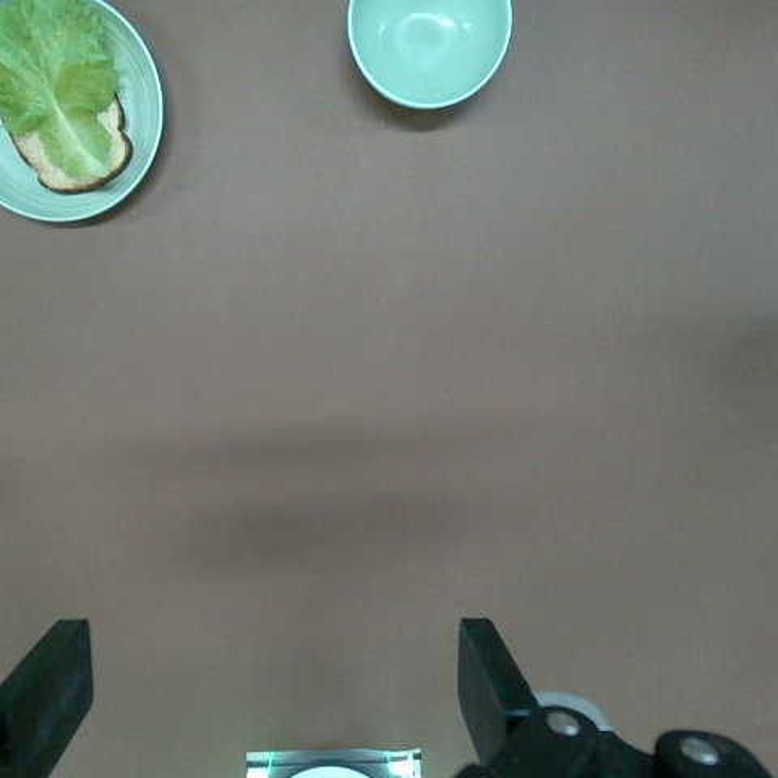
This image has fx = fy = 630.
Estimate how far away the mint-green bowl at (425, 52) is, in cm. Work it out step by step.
Physical span: about 12.6 cm
Opposite edges: (354, 54), (504, 54)
Apparent span = 504 - 354 = 150 px
Depth = focal length * physical span / apparent span = 630 * 12.6 / 150 = 52.9 cm
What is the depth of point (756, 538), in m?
0.641
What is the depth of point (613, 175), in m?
0.579
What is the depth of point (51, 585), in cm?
66.2
